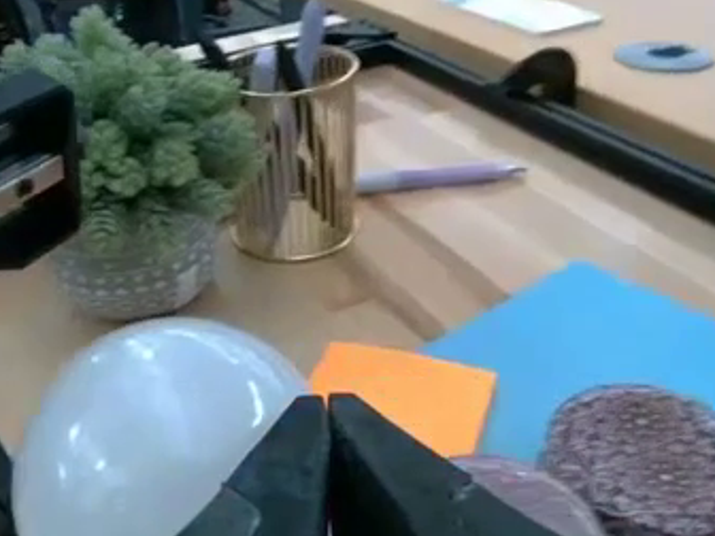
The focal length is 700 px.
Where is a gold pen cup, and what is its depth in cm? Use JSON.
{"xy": [296, 205], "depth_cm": 39.1}
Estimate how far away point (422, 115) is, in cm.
54.6
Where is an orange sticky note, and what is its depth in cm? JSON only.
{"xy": [428, 394], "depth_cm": 29.1}
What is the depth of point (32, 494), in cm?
11.7
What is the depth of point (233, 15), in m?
2.916
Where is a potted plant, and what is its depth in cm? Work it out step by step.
Location: (164, 122)
Edge pixels: (71, 32), (204, 287)
Size in pixels = sqrt((204 - 71)**2 + (287 - 32)**2) = 288 px
Physical size ~ 13.6 cm
Distance from the camera = focal length * physical size / size in pixels = 700 * 13.6 / 288 = 33.1 cm
